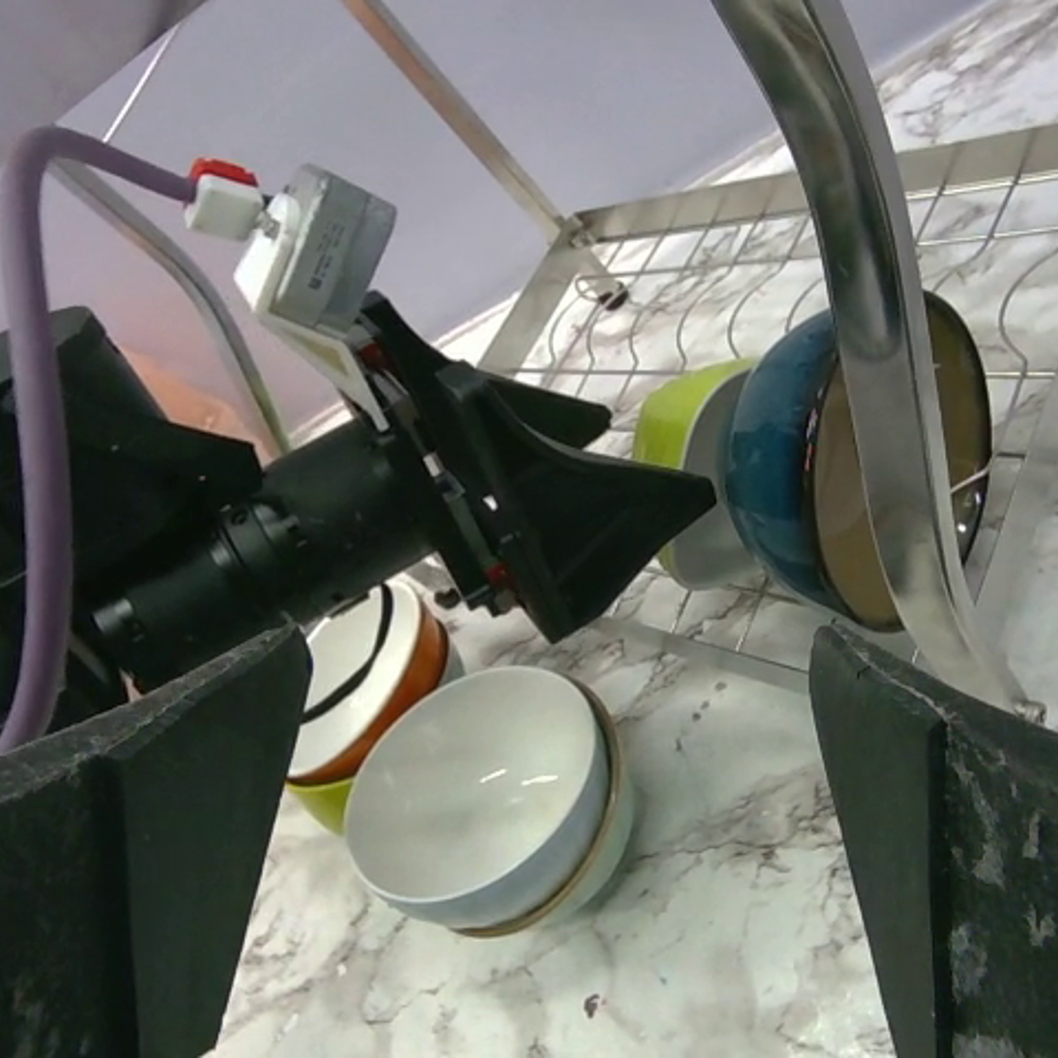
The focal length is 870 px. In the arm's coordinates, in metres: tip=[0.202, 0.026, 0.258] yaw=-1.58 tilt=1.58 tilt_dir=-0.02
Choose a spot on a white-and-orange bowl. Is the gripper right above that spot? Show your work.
White-and-orange bowl: pixel (371, 673)
Spot straight below the gripper: (977, 960)
Error right in the image ≈ -0.225 m
Error up in the image ≈ 0.147 m
Image right, in the arm's axes = (cos(yaw), sin(yaw)) = (cos(-1.58), sin(-1.58)) = (-0.009, -1.000)
Image up, in the arm's axes = (-sin(yaw), cos(yaw)) = (1.000, -0.009)
Move = error right · image right + error up · image up = -0.225 · (-0.009, -1.000) + 0.147 · (1.000, -0.009) = (0.149, 0.224) m
Goal = tip + move = (0.202, 0.026) + (0.149, 0.224) = (0.351, 0.250) m
Distance to move = √(0.149² + 0.224²) = 0.269 m
Lined up (within 0.02 m)? 0.269 ≥ 0.02, so no
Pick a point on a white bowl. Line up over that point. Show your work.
White bowl: pixel (481, 805)
Spot straight below the gripper: (977, 960)
Error right in the image ≈ -0.184 m
Error up in the image ≈ 0.082 m
Image right, in the arm's axes = (cos(yaw), sin(yaw)) = (cos(-1.58), sin(-1.58)) = (-0.009, -1.000)
Image up, in the arm's axes = (-sin(yaw), cos(yaw)) = (1.000, -0.009)
Move = error right · image right + error up · image up = -0.184 · (-0.009, -1.000) + 0.082 · (1.000, -0.009) = (0.084, 0.183) m
Goal = tip + move = (0.202, 0.026) + (0.084, 0.183) = (0.286, 0.209) m
Distance to move = √(0.084² + 0.183²) = 0.201 m
Lined up already (within 0.02 m)? 0.201 ≥ 0.02, so no
